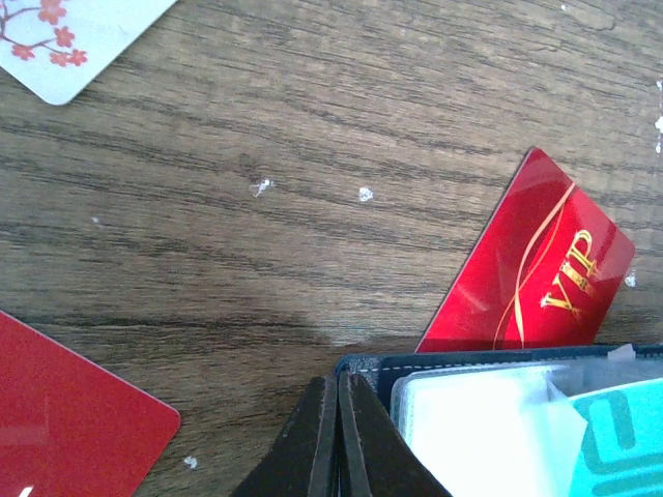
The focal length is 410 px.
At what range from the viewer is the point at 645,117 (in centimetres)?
13.8

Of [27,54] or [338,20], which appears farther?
[338,20]

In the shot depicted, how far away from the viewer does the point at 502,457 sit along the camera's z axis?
0.103 m

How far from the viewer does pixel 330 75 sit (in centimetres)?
9.9

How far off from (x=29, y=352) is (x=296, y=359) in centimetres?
5.4

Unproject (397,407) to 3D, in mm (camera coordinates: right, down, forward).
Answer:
(15, 37, 96)

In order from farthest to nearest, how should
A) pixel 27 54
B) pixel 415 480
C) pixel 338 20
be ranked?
pixel 338 20
pixel 27 54
pixel 415 480

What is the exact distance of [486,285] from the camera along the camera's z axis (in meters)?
0.114

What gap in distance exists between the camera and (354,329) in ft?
0.330

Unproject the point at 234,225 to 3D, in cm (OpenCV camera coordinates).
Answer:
(-2.3, -0.6, 9.1)

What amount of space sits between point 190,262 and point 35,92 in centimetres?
4.4

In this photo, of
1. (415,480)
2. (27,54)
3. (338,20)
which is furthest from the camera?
(338,20)

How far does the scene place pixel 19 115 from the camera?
0.078m

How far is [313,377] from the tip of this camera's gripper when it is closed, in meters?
0.008

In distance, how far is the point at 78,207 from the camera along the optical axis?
8.1cm

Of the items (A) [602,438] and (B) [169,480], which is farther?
(A) [602,438]

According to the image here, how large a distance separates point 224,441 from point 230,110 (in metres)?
0.074

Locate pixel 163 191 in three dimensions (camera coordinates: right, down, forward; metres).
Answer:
(-0.037, -0.013, 0.086)

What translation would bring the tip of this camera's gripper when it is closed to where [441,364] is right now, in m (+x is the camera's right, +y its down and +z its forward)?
(0.027, -0.006, 0.009)

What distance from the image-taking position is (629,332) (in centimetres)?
13.4

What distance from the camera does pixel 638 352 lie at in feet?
0.419

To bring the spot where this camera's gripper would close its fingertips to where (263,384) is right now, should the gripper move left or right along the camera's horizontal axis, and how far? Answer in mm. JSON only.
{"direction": "left", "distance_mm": 17}

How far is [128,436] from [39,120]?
6.6cm

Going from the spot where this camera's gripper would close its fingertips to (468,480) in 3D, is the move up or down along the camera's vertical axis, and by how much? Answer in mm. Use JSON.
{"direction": "down", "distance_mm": 22}

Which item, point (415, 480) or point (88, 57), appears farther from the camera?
point (88, 57)

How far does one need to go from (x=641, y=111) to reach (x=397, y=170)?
0.321ft
